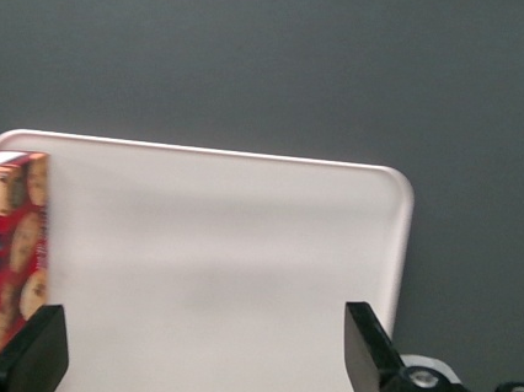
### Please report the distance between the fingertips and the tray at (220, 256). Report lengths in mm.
~260 mm

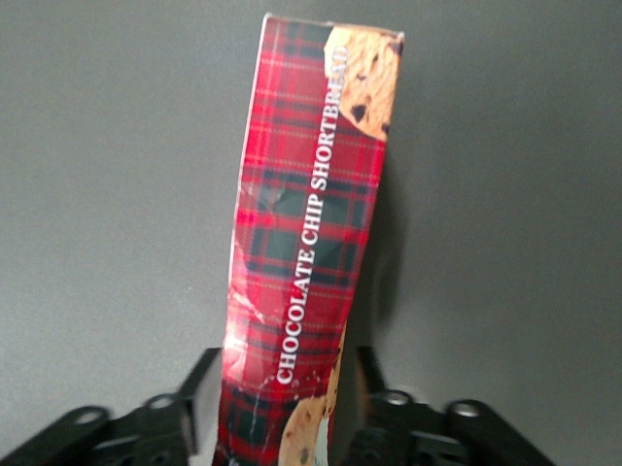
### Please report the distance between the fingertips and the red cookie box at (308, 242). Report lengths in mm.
~69 mm

